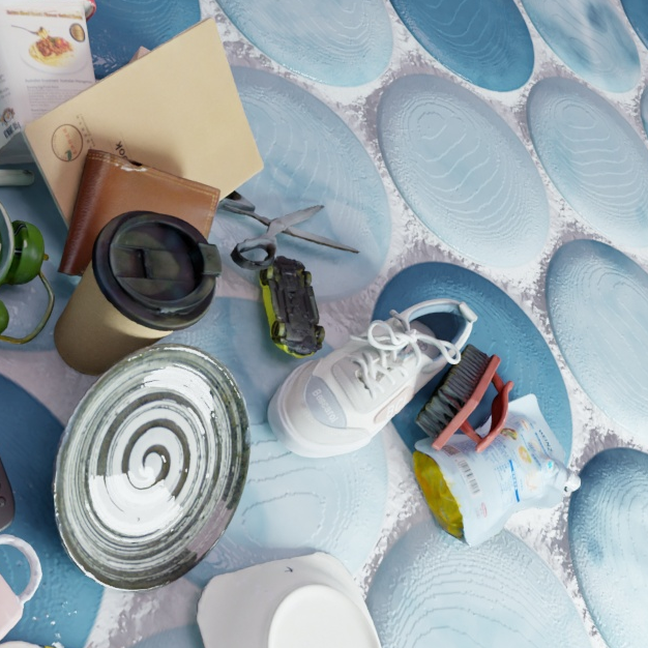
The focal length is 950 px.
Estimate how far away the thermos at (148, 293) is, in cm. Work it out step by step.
Edges: (170, 215), (95, 375)
Physical size parallel to the image plane ≈ 13.0 cm
Size in the image = √((170 − 95)² + (375 − 215)²) = 177 px
Distance from the camera = focal length × physical size ÷ size in the image = 950 × 13.0 ÷ 177 = 69.8 cm
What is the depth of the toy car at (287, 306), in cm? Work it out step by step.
Edges: (278, 256), (302, 358)
Physical size parallel to the image plane ≈ 9.3 cm
Size in the image = √((302 − 278)² + (358 − 256)²) = 105 px
Distance from the camera = focal length × physical size ÷ size in the image = 950 × 9.3 ÷ 105 = 84.1 cm
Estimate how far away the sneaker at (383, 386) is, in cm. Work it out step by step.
Edges: (277, 438), (476, 317)
Physical size parallel to the image plane ≈ 20.7 cm
Size in the image = √((476 − 277)² + (438 − 317)²) = 233 px
Distance from the camera = focal length × physical size ÷ size in the image = 950 × 20.7 ÷ 233 = 84.4 cm
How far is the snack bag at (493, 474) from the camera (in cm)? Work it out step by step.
Edges: (427, 504), (555, 437)
Physical size parallel to the image plane ≈ 13.8 cm
Size in the image = √((555 − 427)² + (504 − 437)²) = 144 px
Distance from the camera = focal length × physical size ÷ size in the image = 950 × 13.8 ÷ 144 = 91.0 cm
